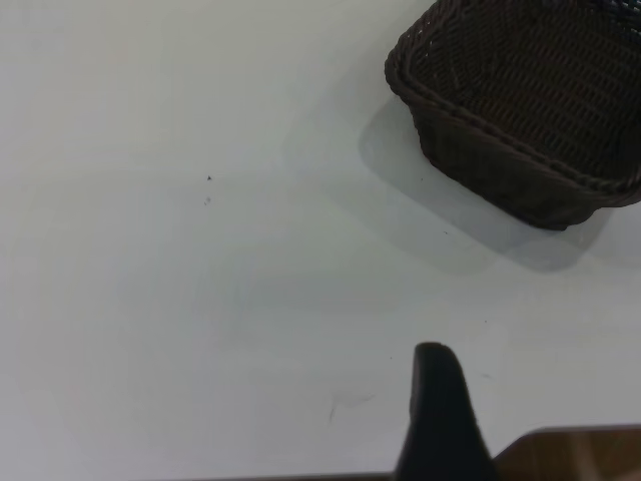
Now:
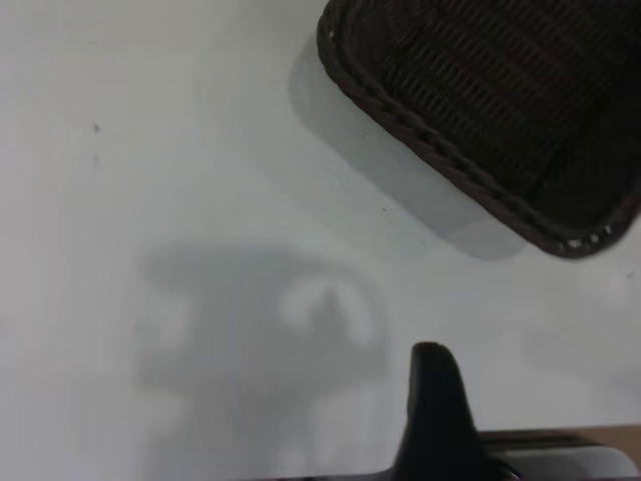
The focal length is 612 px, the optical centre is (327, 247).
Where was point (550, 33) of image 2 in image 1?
[569, 99]
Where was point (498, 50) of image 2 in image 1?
[528, 111]
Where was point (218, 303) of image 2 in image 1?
[303, 307]
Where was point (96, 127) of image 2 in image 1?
[208, 178]
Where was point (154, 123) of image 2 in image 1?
[251, 174]
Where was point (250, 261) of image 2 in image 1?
[331, 273]
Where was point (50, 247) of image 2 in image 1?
[162, 263]
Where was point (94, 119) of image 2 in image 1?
[205, 172]
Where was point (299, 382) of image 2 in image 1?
[380, 377]
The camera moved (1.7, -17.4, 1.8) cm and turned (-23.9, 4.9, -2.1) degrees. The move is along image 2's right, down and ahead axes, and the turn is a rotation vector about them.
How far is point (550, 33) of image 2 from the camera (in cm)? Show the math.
Same point in image 1: (569, 99)
Lens distortion: small
Without the rotation = (569, 99) rotated by (23.9, -4.9, 2.1) degrees = (566, -200)
Disparity in y = -200 − 33 = -233 px
Pixels from centre = -200 − 247 = -447 px
Depth = (focal length × move down − pixels from centre × move ahead) / disparity = (612 × (-17.4) − (-447) × 1.8) / (-233) = (-10648.8 − (-804.6)) / (-233) = -9844.2 / (-233) = 42.2 cm
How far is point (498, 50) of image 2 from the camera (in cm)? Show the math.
Same point in image 1: (528, 111)
Lens distortion: small
Without the rotation = (528, 111) rotated by (23.9, -4.9, 2.1) degrees = (516, -187)
Disparity in y = -187 − 50 = -237 px
Pixels from centre = -187 − 247 = -434 px
Depth = (focal length × move down − pixels from centre × move ahead) / disparity = (612 × (-17.4) − (-434) × 1.8) / (-237) = (-10648.8 − (-781.2)) / (-237) = -9867.6 / (-237) = 41.6 cm
